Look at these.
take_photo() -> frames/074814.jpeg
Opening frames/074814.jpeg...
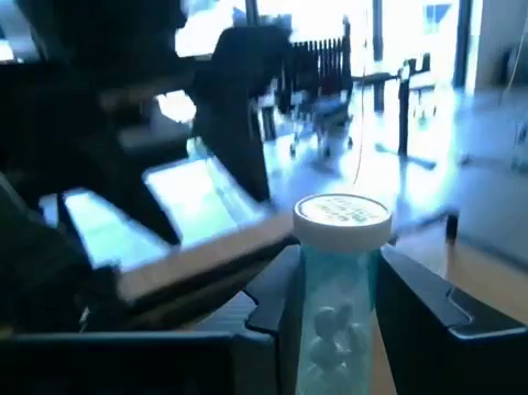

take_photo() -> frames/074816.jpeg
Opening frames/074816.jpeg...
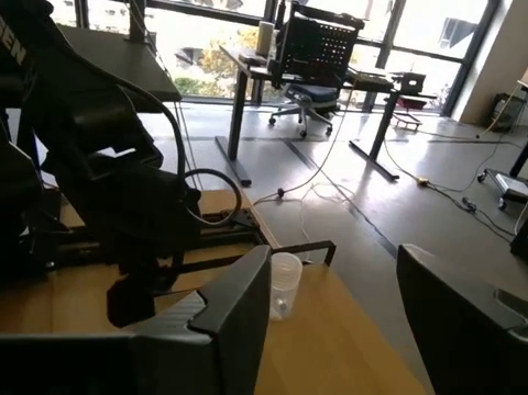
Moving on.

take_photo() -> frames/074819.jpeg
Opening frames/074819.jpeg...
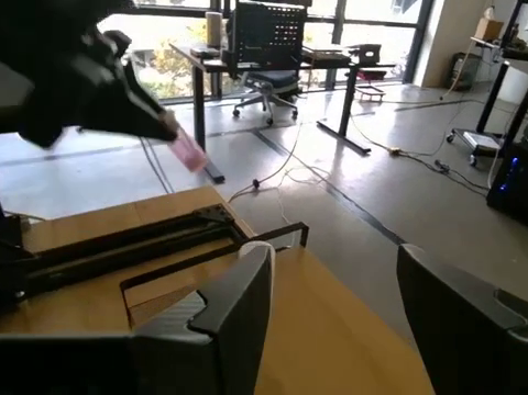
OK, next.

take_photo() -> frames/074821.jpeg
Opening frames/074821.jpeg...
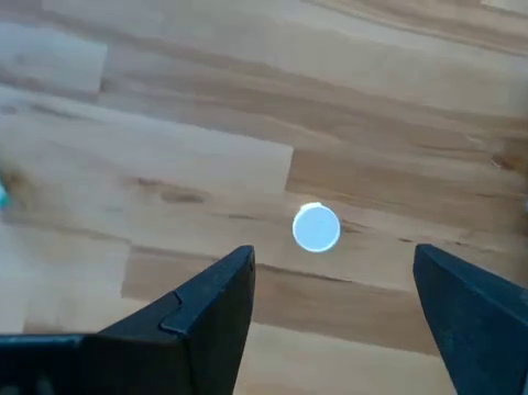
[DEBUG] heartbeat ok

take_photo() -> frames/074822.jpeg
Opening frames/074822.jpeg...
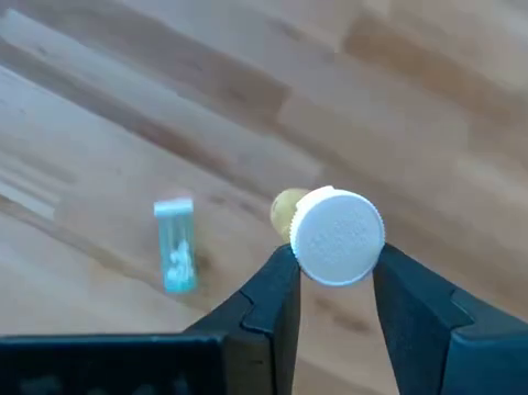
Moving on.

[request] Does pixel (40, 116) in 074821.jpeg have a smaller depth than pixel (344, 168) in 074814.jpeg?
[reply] yes
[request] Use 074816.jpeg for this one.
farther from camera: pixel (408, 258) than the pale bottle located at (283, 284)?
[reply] no
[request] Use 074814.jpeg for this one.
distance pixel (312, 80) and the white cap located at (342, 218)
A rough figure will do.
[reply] 2.2 m
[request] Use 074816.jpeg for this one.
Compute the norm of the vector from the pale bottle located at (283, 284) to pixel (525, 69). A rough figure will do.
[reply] 5.7 m
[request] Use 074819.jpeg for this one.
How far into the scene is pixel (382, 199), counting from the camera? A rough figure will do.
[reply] 2.3 m
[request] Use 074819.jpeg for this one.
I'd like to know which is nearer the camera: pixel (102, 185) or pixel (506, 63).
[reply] pixel (102, 185)
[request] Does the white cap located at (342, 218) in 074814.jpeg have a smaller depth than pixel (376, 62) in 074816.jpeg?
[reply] yes
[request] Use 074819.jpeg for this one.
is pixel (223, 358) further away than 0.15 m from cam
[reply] no
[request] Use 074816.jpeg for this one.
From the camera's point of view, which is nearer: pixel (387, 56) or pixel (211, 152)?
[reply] pixel (211, 152)
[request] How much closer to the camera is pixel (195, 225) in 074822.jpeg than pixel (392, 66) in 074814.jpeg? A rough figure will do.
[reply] 2.1 m
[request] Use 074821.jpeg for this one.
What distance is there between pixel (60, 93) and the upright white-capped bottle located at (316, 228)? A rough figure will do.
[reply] 0.2 m
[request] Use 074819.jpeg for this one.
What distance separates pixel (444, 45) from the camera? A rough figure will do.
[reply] 4.6 m
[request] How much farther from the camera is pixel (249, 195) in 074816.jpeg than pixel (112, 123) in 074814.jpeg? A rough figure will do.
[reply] 2.2 m
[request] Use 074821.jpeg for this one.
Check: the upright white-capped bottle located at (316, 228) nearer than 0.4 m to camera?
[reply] yes
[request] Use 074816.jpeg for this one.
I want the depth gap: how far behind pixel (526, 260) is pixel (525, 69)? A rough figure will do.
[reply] 2.2 m
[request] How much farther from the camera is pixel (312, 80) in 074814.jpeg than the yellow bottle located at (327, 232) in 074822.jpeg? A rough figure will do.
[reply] 2.0 m
